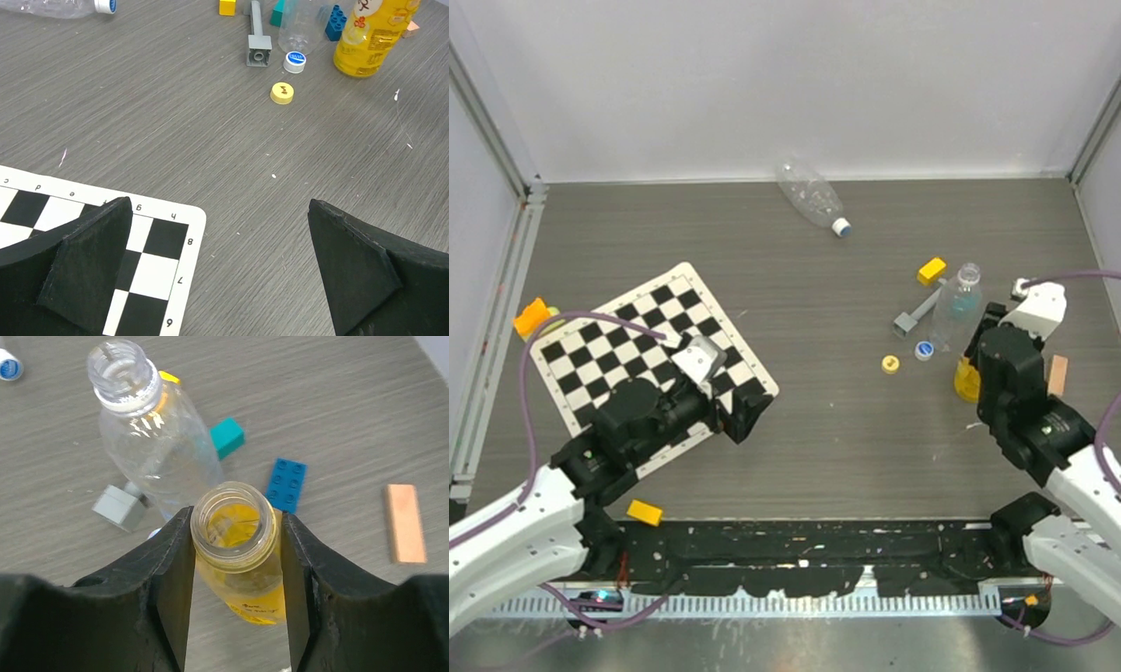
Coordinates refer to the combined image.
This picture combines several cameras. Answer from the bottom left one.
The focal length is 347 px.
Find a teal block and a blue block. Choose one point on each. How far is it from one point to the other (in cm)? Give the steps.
Teal block: at (227, 437), depth: about 35.1 cm
Blue block: at (285, 483), depth: about 33.1 cm
Difference in the image plane: about 7.3 cm
Depth difference = 35.1 - 33.1 = 2.0 cm
Straight-line distance = sqrt(difference in the image plane^2 + depth difference^2) = sqrt(7.3^2 + 2.0^2) = 7.6 cm
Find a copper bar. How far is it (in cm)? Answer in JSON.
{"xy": [405, 523], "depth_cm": 31.6}
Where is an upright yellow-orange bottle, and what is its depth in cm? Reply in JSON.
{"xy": [245, 564], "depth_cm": 13.9}
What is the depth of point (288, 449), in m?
0.368
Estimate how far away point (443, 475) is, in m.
0.348
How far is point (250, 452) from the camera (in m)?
0.369
